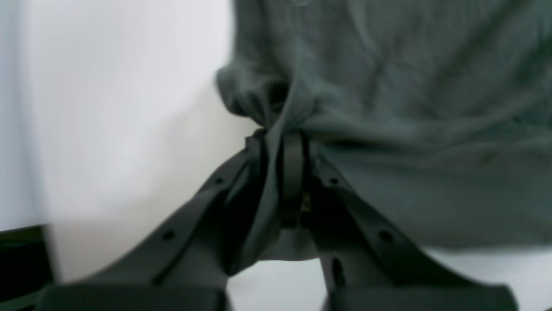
Are the camera and the surface at (x=236, y=143) separated by more than 40 cm?
=> No.
Camera-to-surface at (x=366, y=268) range (centimetres)? Leave out the unit.
=> 6.1
Hey, which is nearer the camera, the surface at (x=308, y=280) or the surface at (x=426, y=163)?
=> surface at (x=426, y=163)
Compute the depth of the surface at (x=167, y=103) in camera coordinates. I need it in centimetres. Leave out the unit.
=> 22.2
Range to the surface at (x=417, y=40) (centimetres)? Leave out the unit.
=> 13.9
What's the distance from my viewpoint to the surface at (x=440, y=134) (centimetres)? Leave out the unit.
=> 13.5
